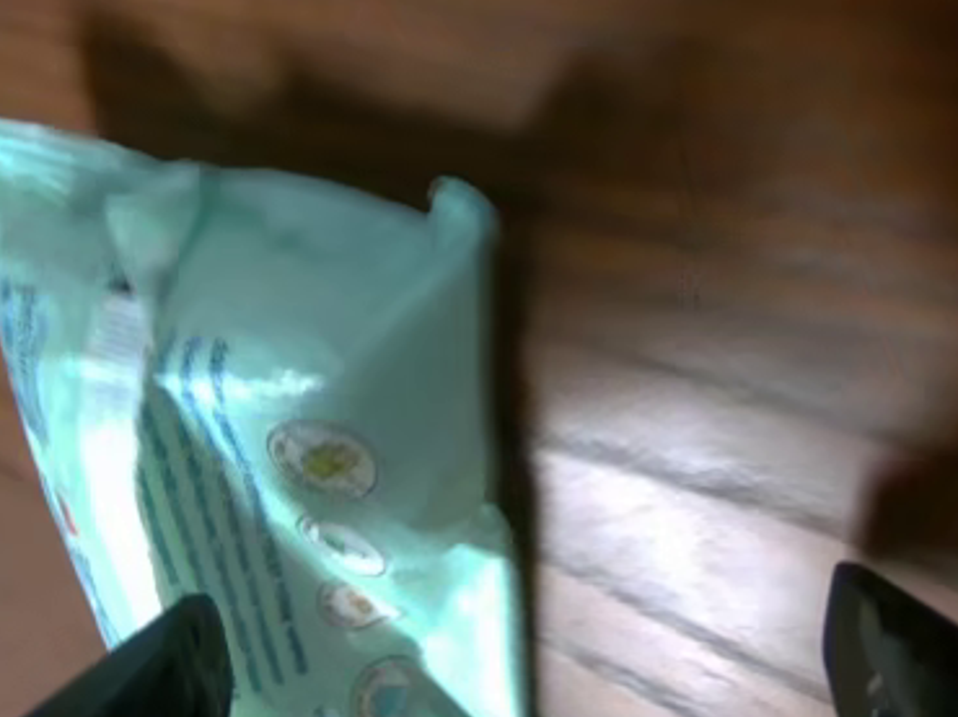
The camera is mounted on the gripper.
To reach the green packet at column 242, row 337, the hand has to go left.
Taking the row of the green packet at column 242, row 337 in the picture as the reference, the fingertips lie below it.
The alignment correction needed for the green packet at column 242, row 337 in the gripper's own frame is 30 millimeters left and 32 millimeters up.
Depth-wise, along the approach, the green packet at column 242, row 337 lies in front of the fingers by 15 millimeters.
